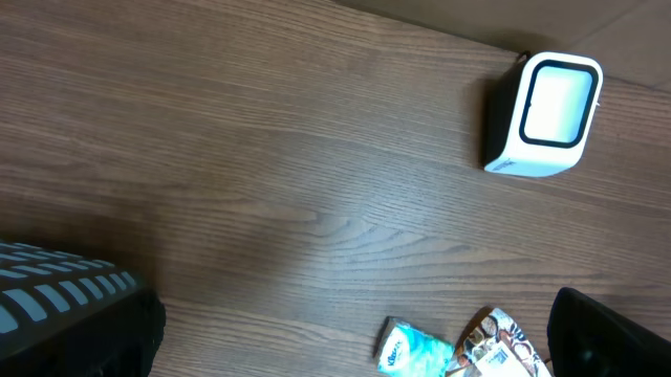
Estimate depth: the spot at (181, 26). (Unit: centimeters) 39.2 centimeters.
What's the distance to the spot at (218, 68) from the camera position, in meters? 0.393 meters.
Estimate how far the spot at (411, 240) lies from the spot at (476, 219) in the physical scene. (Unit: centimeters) 8.5 centimeters.
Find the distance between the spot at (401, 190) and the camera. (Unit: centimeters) 40.4 centimeters.
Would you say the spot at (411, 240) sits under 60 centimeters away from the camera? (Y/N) Y.
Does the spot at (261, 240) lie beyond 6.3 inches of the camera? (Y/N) Y.
